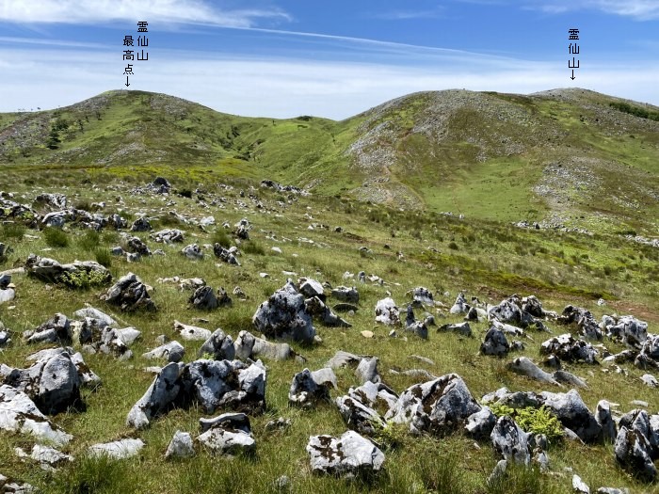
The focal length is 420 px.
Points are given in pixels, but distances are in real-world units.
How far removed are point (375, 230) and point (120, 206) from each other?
2560 cm

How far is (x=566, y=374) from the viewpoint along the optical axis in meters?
12.9

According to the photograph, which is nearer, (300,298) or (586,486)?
(586,486)

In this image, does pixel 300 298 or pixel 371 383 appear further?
pixel 300 298

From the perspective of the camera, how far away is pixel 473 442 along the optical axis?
23.9ft

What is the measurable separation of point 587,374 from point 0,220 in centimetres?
2527

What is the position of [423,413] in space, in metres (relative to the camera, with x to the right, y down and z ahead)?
(1.69, 3.01, 7.63)

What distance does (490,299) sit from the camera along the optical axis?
26.9m

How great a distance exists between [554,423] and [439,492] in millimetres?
4115

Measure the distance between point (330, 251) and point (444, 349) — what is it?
661 inches

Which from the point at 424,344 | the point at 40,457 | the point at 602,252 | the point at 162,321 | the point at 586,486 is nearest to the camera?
the point at 40,457

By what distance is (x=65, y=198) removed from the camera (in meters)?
30.3

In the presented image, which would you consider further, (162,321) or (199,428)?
(162,321)

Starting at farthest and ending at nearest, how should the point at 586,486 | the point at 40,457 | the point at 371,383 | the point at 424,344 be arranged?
the point at 424,344 → the point at 371,383 → the point at 586,486 → the point at 40,457

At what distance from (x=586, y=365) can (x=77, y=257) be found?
1903 cm

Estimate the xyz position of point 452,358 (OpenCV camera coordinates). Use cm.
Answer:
(386, 349, 1326)

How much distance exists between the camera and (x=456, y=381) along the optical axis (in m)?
7.92

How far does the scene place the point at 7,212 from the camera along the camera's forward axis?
68.2 ft

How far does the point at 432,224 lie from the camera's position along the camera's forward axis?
188 feet

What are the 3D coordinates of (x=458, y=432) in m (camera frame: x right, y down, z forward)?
(2.28, 3.29, 7.49)

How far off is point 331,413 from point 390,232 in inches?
1575

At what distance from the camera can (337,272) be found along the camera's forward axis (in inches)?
918

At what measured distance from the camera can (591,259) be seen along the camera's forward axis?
5166 centimetres
